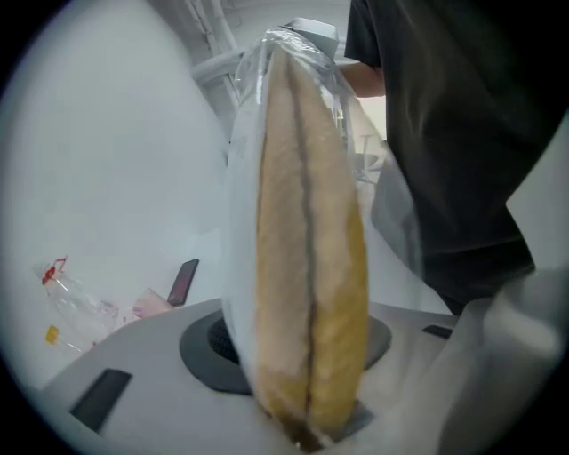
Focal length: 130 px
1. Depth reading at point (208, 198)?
Approximately 747 mm.
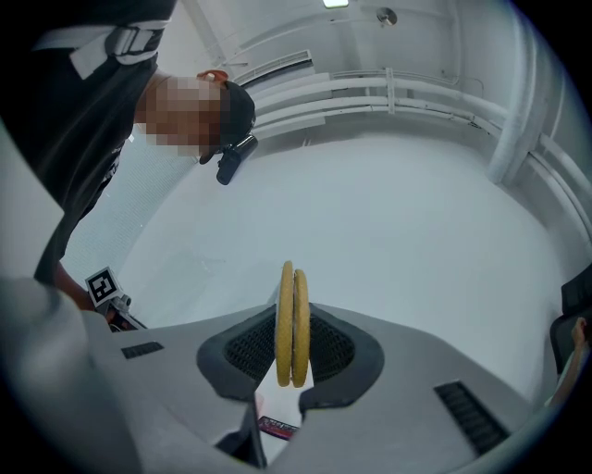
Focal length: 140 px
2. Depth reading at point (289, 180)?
Approximately 992 mm.
